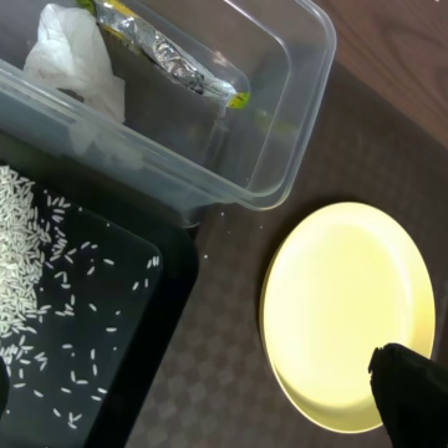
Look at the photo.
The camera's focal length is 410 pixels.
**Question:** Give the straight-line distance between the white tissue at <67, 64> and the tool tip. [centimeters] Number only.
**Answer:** 21.8

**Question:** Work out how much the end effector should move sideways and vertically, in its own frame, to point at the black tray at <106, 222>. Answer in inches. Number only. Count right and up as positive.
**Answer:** (-2.1, -1.9)

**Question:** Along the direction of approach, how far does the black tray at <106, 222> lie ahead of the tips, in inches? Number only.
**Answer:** 7.0

